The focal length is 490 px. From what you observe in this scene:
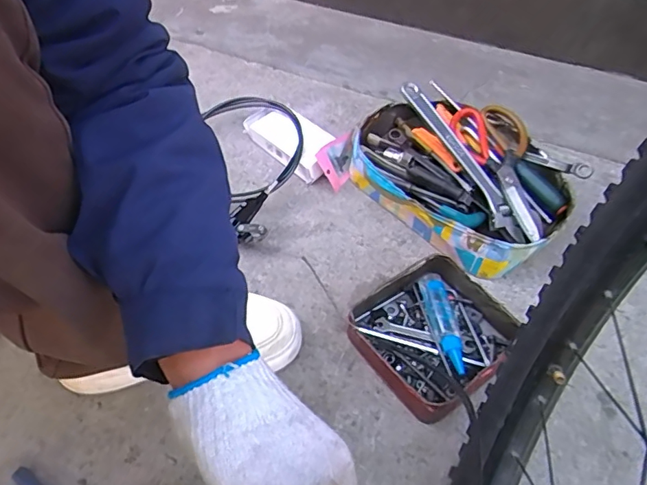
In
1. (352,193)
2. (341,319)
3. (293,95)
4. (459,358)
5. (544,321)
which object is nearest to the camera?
(544,321)

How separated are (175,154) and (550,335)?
0.343m

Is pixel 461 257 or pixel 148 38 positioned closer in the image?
pixel 148 38

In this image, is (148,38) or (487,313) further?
(487,313)

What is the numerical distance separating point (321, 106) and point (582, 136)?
435 mm

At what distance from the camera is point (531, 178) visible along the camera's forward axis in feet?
2.246

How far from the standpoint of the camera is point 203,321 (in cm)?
27.4

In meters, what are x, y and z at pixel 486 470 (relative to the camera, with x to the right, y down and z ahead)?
(0.148, 0.208, 0.447)

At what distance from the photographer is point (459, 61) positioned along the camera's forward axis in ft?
3.063

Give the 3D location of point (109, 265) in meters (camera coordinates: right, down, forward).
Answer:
(-0.131, 0.014, 0.300)

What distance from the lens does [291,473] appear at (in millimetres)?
247

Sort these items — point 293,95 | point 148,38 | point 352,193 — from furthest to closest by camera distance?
1. point 293,95
2. point 352,193
3. point 148,38

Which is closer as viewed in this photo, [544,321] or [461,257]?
[544,321]

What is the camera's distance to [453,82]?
933 millimetres

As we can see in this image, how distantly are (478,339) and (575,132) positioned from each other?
42.3 centimetres

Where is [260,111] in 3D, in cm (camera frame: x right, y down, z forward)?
(-10.4, -21.6, 81.4)

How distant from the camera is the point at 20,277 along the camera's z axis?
0.886 ft

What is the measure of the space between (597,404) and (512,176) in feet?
1.009

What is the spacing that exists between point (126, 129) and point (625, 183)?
36.1 cm

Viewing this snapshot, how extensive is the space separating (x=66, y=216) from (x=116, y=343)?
0.125 m

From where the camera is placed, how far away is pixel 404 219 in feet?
2.316

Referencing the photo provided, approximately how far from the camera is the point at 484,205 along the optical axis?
0.675 m

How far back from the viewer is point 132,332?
0.289 m
